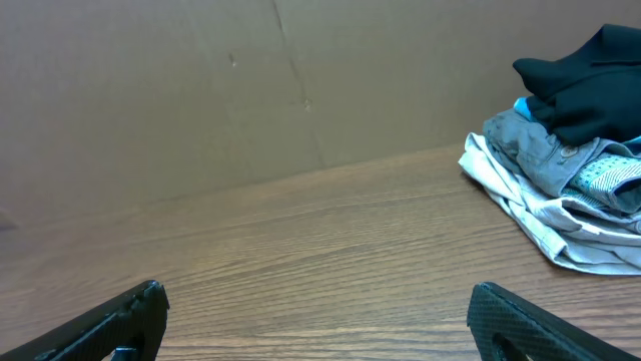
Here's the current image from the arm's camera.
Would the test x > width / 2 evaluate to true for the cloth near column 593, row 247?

yes

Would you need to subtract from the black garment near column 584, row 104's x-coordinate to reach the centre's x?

yes

